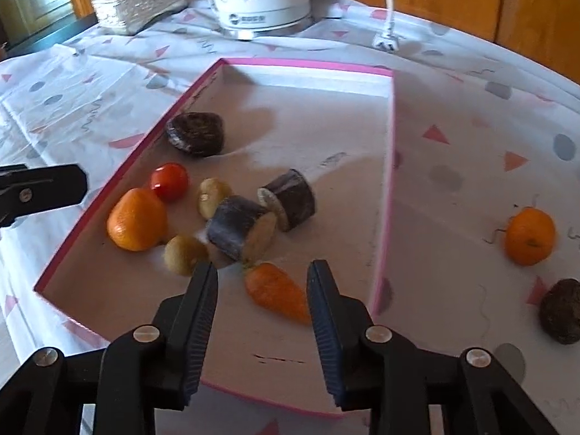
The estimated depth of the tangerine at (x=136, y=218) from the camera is 19.6 cm.
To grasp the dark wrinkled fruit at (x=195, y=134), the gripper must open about 4.7 cm.
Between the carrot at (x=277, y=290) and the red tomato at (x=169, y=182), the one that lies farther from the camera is the red tomato.
